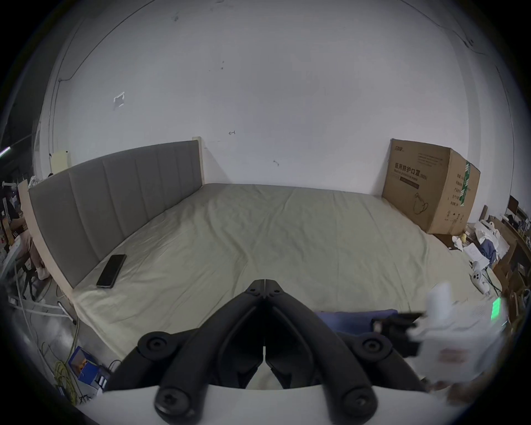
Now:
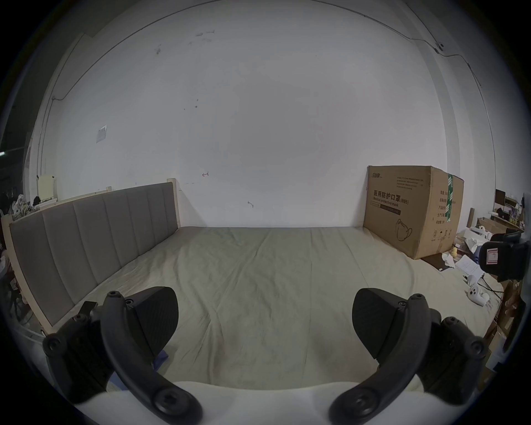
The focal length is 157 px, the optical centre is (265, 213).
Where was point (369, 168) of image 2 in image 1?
[392, 140]
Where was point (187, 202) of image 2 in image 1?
[212, 159]
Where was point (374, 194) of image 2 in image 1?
[395, 166]
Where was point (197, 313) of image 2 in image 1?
[233, 255]
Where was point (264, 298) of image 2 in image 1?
[296, 244]
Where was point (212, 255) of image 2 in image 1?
[241, 207]
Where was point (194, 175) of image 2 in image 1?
[220, 133]
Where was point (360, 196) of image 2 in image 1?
[381, 166]
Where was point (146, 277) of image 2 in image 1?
[177, 226]
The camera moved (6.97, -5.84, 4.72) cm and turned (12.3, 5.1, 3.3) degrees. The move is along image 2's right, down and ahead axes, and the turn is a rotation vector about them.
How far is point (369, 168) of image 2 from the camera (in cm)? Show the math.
Same point in image 1: (392, 140)
Lens distortion: too large to triangulate
Estimated depth: about 104.2 cm
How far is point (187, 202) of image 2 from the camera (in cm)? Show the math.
Same point in image 1: (212, 159)
Lens distortion: too large to triangulate
Estimated depth: about 112.9 cm
